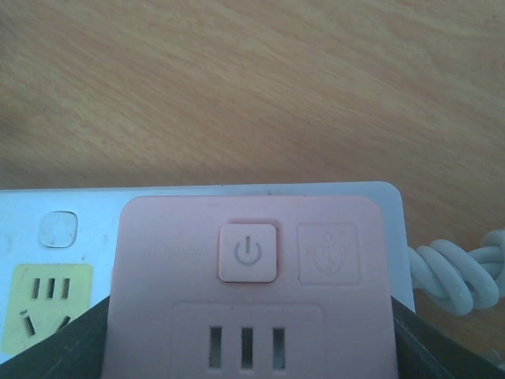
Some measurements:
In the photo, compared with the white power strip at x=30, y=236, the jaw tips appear lower.
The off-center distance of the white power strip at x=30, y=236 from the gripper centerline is 9.4 cm to the left.
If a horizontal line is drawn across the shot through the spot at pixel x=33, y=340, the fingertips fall above it.
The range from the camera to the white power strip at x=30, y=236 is 13.0 cm.
